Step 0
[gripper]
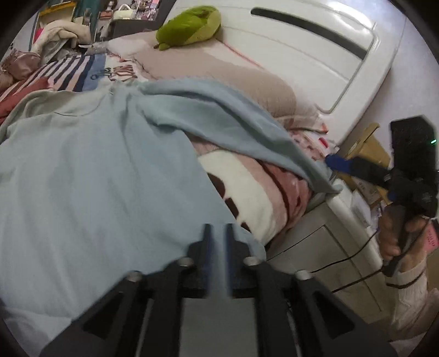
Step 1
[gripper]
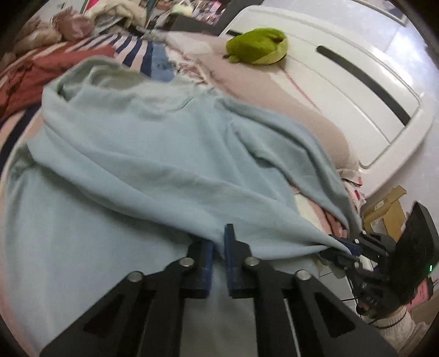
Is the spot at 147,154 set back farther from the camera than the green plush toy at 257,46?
Nope
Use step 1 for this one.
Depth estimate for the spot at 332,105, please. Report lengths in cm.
50.1 centimeters
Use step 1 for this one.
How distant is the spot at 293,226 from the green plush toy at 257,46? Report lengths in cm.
65.2 centimeters
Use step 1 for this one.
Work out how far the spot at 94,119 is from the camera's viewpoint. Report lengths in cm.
14.9 centimeters
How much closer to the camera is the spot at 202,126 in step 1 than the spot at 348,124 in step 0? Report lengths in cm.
14.9 centimeters
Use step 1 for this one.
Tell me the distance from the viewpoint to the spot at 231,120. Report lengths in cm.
26.8 centimeters
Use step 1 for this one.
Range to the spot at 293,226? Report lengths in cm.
13.6 centimeters
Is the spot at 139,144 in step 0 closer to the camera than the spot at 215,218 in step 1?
Nope
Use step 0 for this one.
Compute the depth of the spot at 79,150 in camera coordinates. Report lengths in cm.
15.8 centimeters
